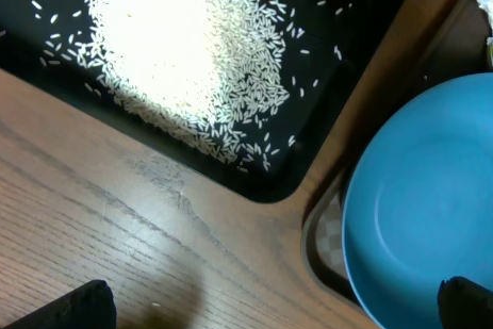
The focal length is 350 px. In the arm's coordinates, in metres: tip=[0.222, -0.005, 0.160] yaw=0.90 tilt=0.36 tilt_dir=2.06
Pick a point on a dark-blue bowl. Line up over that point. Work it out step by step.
Dark-blue bowl: at (478, 199)
Spot straight below the gripper: (242, 201)
Error right in the image: about 0.195 m
Error up in the image: about -0.009 m
Image right, in the arm's axes = (cos(yaw), sin(yaw)) = (cos(0.90), sin(0.90)) = (0.622, 0.783)
Image up, in the arm's axes = (-sin(yaw), cos(yaw)) = (-0.783, 0.622)
Move = error right * image right + error up * image up = 0.195 * (0.622, 0.783) + (-0.009) * (-0.783, 0.622) = (0.128, 0.147) m
Goal = tip + move = (0.222, -0.005) + (0.128, 0.147) = (0.350, 0.142) m
Distance to move = sqrt(0.128^2 + 0.147^2) = 0.195 m
Already lined up (within 0.02 m)? 0.195 >= 0.02, so no
